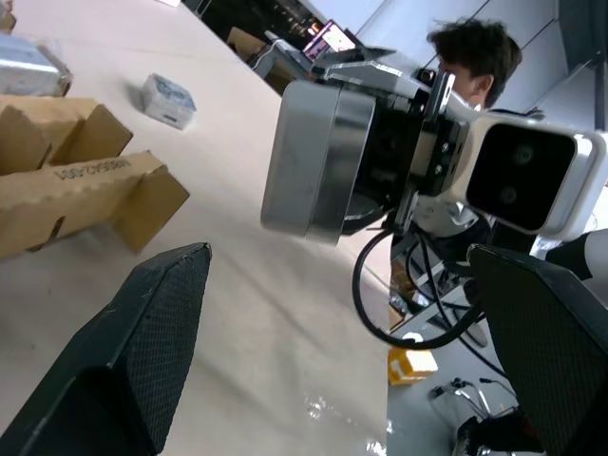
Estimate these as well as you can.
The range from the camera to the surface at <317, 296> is 12.2 in.
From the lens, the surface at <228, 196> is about 12.7 in away.
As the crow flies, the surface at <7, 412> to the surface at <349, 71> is 6.3 in.
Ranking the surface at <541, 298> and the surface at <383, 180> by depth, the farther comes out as the surface at <383, 180>.
